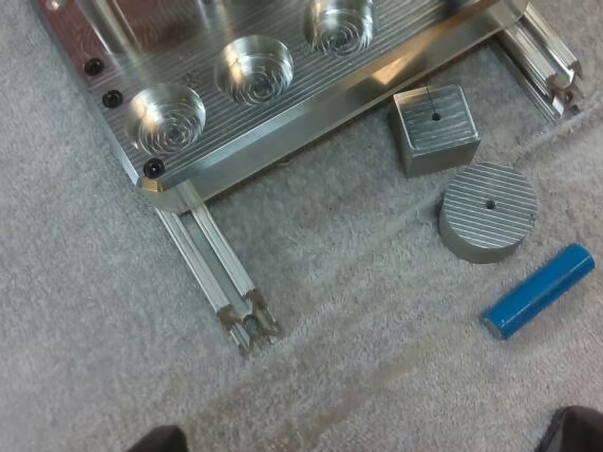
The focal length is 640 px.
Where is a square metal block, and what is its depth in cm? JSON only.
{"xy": [433, 127], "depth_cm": 35.5}
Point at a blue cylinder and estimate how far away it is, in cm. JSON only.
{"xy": [539, 290], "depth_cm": 34.2}
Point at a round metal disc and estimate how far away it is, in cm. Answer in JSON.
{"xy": [486, 207], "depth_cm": 34.3}
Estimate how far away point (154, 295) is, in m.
0.362
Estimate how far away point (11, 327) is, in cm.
35.9
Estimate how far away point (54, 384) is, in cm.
34.9
